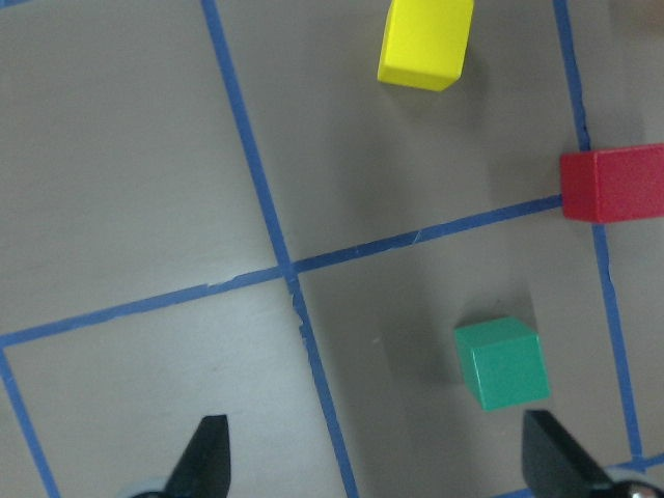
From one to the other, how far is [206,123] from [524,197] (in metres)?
0.244

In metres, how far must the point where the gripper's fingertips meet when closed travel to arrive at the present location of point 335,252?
0.217

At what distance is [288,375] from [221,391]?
0.183 ft

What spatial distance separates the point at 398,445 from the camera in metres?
0.395

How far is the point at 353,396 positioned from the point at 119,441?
0.193 metres

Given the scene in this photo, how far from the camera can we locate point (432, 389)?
38.8 centimetres

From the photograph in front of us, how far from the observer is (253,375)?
0.383 m

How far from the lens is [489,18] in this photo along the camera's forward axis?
1.135 feet

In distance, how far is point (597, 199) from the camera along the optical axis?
0.321 meters

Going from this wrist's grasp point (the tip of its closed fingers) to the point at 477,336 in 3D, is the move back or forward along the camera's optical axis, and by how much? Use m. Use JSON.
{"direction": "forward", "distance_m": 0.192}

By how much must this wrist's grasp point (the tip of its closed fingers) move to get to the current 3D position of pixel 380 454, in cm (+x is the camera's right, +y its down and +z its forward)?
(2.5, 11.0, 23.5)

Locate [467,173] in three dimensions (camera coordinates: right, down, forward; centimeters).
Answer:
(10.0, -5.8, 36.3)

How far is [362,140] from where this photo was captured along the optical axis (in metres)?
0.357

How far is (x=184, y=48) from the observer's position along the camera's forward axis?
0.344m

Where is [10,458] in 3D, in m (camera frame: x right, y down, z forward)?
(-0.264, 0.169, 0.389)

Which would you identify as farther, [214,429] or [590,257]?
[590,257]

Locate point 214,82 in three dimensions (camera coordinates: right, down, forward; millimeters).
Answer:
(-87, -122, 348)

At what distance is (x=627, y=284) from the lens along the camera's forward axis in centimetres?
37.9

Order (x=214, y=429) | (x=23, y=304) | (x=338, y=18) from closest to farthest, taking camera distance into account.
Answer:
(x=214, y=429) → (x=338, y=18) → (x=23, y=304)

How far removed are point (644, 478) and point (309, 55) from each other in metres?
0.439

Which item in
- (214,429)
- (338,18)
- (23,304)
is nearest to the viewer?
(214,429)

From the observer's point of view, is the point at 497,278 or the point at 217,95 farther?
the point at 497,278

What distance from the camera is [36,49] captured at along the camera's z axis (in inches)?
13.46

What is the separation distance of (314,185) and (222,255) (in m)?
0.089

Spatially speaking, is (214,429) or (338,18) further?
(338,18)

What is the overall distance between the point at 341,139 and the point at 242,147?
0.242 feet

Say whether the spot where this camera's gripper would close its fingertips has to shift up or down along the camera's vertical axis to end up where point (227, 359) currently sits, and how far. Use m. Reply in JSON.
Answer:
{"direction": "down", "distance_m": 0.028}
